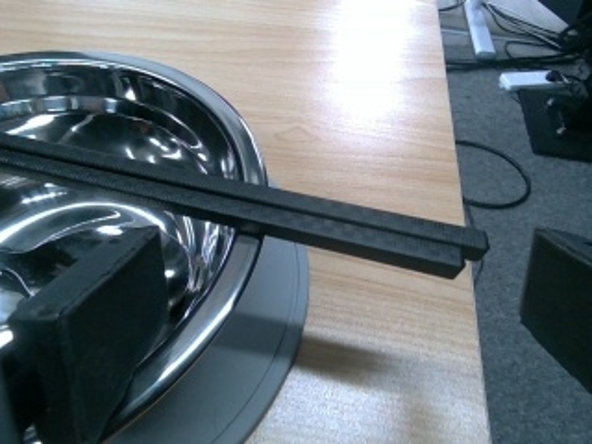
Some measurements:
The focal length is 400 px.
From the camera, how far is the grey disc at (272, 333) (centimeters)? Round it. 13
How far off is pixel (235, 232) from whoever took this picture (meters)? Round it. 0.10
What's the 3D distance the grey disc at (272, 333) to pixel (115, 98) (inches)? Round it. 4
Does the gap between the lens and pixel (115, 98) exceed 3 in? Yes.
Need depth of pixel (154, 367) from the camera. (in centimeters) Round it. 7
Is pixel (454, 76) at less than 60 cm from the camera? No.
